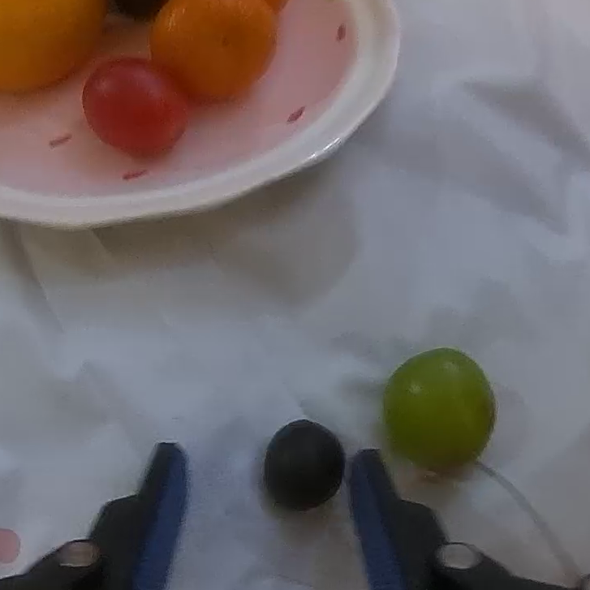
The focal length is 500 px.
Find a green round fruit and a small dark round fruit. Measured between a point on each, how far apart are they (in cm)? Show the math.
Green round fruit: at (438, 411), depth ≈ 12.1 cm
Small dark round fruit: at (304, 475), depth ≈ 12.3 cm
Offset across the image ≈ 3.8 cm
Depth offset = 12.3 - 12.1 = 0.2 cm
Distance = √(offset across the image² + depth offset²) = √(3.8² + 0.2²) = 3.8 cm
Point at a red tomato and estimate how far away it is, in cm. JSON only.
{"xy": [135, 106], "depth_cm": 13.9}
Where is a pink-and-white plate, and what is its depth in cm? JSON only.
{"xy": [183, 204], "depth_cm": 12.6}
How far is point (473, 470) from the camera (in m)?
0.131
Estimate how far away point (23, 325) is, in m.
0.132
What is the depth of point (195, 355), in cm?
13.7
